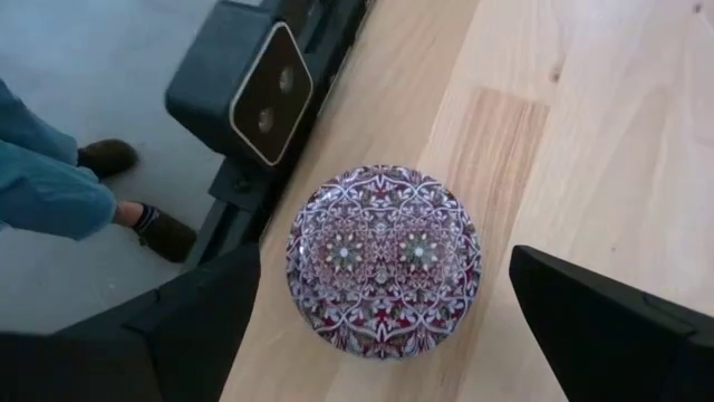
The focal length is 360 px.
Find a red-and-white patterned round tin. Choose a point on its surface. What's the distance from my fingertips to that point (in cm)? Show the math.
Where the fingertips would meet: at (390, 260), depth ≈ 10.9 cm
Red-and-white patterned round tin: at (383, 259), depth ≈ 11.0 cm
Ahead = object depth − fingertip depth = 11.0 − 10.9 = 0.1 cm
Right of the fingertips ≈ -0.2 cm
Down from the fingertips ≈ 0.0 cm
Distance = √(ahead² + right² + down²) = √(0.1² + (-0.2)² + 0.0²) = 0.2 cm
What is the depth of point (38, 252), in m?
0.924
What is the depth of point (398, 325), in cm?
10.8
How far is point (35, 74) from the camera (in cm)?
103.6
